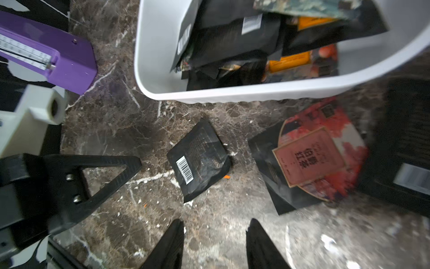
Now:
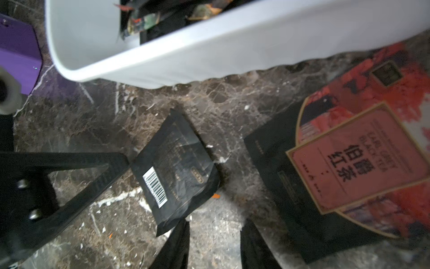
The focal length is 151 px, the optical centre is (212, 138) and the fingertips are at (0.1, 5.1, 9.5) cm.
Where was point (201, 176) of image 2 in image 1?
[218, 163]
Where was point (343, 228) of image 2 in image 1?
[301, 195]
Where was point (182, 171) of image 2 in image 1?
[205, 159]
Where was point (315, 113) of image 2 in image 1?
[290, 129]
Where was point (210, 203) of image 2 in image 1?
[223, 181]
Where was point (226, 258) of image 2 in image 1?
[230, 218]
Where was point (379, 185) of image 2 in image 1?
[319, 171]
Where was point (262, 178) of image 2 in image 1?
[257, 166]
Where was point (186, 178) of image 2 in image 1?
[208, 164]
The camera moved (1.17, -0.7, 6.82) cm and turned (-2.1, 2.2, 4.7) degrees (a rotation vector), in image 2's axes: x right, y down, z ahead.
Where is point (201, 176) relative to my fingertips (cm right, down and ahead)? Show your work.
Match in image 1: (218, 163)
Lens distortion: small
Without the rotation = (218, 163) rotated by (2.1, -2.2, -4.7) degrees = (214, 157)
Parallax in y = 157 - 176 = -19 px
Pixels from centre = 157 - 138 = 19 px
Depth = (focal length · move down - pixels from centre · move ahead) / parallax = (151 · (-0.7) - 19 · 6.82) / (-19) = (-105.7 - 129.58) / (-19) = -235.28 / (-19) = 12.4 cm
Right of the camera ≈ -0.9 cm
Down from the camera ≈ 2.9 cm
From the fingertips = (right, down, depth) - fingertips = (-0.9, 2.9, 12.4) - (0.1, 5.1, 9.5) = (-1.0, -2.2, 2.9) cm
Between the fingers? no
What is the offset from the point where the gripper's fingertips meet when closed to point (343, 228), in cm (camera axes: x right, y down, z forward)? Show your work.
Match in image 1: (301, 195)
Lens distortion: small
Without the rotation = (301, 195) rotated by (2.1, -2.2, -4.7) degrees = (296, 181)
Parallax in x = 296 - 343 = -47 px
Pixels from centre = 296 - 212 = 84 px
Depth = (focal length · move right - pixels from centre · move ahead) / parallax = (151 · 1.17 - 84 · 6.82) / (-47) = (176.67 - 572.88) / (-47) = -396.21 / (-47) = 8.4 cm
Right of the camera ≈ 7.3 cm
Down from the camera ≈ 4.7 cm
From the fingertips = (right, down, depth) - fingertips = (7.3, 4.7, 8.4) - (0.1, 5.1, 9.5) = (7.2, -0.4, -1.1) cm
Between the fingers? no
